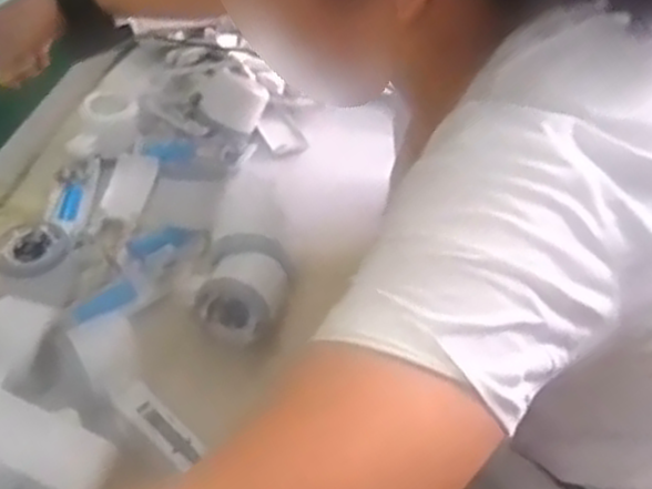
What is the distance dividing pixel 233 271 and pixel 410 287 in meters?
0.25

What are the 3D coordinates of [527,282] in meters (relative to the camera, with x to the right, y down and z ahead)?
(0.090, 0.017, 0.398)

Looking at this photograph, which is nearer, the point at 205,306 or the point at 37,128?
the point at 205,306

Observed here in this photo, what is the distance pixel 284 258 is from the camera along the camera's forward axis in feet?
2.18

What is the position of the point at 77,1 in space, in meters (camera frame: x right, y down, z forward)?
(-0.239, -0.234, 0.816)

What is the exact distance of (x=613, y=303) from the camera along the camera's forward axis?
0.45 metres

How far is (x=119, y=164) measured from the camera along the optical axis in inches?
30.53

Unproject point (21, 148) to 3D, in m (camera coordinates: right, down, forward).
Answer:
(-0.290, -0.092, 0.807)

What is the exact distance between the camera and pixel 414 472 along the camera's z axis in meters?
0.38

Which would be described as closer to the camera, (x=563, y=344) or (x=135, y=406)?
(x=563, y=344)

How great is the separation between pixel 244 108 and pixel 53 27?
0.21 meters

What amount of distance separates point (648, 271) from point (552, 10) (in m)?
0.15

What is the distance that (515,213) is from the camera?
402 millimetres

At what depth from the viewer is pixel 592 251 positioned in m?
0.43

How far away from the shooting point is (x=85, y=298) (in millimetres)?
660

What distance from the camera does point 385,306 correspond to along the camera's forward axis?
379mm

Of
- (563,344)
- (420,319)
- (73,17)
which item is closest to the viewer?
(420,319)

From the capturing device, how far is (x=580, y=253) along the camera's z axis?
0.42 m

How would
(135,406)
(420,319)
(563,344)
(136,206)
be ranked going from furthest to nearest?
1. (136,206)
2. (135,406)
3. (563,344)
4. (420,319)

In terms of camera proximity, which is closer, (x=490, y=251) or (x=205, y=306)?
(x=490, y=251)

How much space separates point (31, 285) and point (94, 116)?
0.615ft

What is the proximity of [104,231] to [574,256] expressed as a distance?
0.43 meters

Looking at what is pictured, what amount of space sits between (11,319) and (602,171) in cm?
40.1
